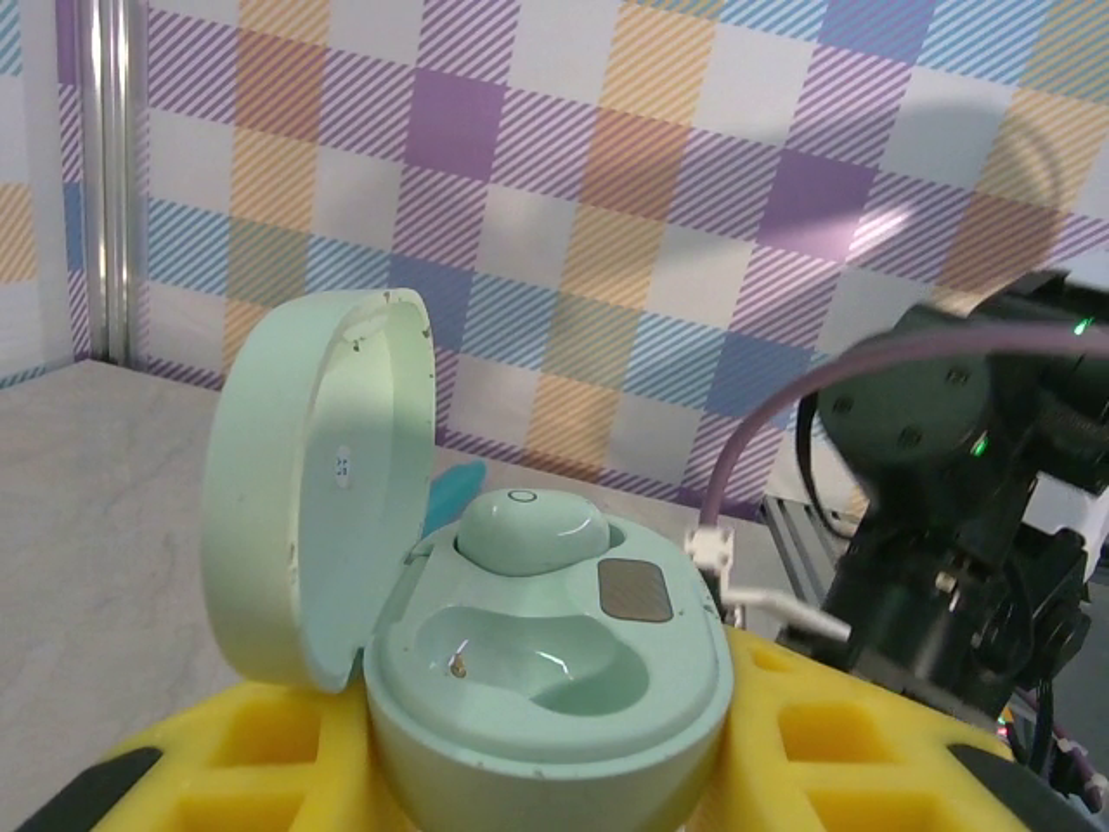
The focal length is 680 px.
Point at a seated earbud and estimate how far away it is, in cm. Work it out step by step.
Position in the image: (517, 533)
Endpoints: (458, 533), (609, 533)
Span in pixels = 609 - 458 = 151 px
Actual span ≈ 2.0 cm
Distance = focal length * actual span / span in pixels = 680 * 2.0 / 151 = 9.0 cm
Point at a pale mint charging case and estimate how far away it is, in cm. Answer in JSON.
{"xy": [538, 645], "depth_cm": 7.3}
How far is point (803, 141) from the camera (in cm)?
62.1
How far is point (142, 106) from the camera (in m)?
0.678
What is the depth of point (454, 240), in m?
0.688
